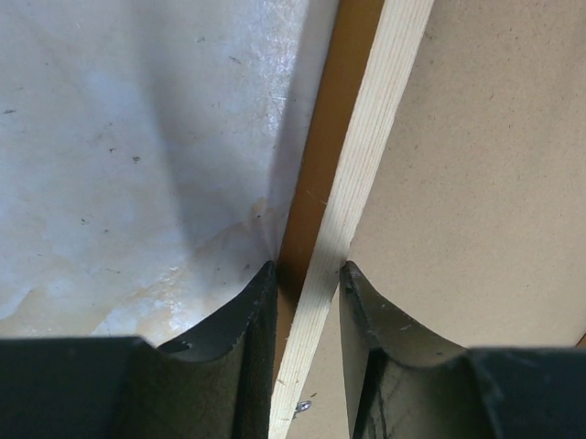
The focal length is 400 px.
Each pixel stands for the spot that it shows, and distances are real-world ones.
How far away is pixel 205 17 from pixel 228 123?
28 mm

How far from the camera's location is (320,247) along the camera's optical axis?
13.3 cm

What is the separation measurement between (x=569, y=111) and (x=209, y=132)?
0.538ft

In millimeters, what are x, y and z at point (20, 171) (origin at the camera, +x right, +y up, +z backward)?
(-67, 12, -99)

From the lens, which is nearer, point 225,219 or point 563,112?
point 225,219

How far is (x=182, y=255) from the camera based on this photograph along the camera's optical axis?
13.2 cm

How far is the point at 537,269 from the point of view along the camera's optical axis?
250mm

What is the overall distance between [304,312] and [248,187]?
0.173ft

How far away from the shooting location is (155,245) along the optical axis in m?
0.126

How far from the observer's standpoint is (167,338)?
0.150 metres

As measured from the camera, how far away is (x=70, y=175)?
0.104 meters

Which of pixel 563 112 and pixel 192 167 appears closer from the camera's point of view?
pixel 192 167

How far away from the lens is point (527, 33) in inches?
5.44

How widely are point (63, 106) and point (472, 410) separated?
102 millimetres

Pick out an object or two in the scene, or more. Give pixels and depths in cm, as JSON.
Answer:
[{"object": "pale wooden rail", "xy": [363, 138], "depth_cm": 11.7}]

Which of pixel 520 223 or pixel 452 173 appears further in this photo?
pixel 520 223

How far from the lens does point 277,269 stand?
15.2 cm

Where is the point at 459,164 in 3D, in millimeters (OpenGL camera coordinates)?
(69, 23, -162)
